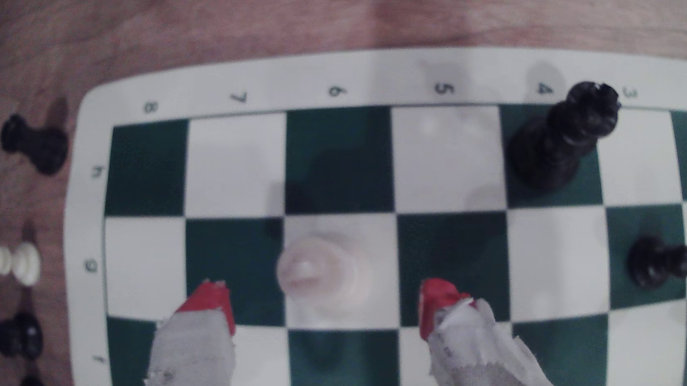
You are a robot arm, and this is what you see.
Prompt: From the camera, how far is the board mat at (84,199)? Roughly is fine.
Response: 18 centimetres.

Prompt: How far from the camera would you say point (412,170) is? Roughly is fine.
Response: 17 centimetres.

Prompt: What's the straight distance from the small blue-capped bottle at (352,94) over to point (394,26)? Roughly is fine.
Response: No small blue-capped bottle in view.

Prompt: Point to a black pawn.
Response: (659,262)

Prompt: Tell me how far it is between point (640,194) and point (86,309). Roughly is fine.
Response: 22 centimetres.

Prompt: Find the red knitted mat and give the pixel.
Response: Not found.

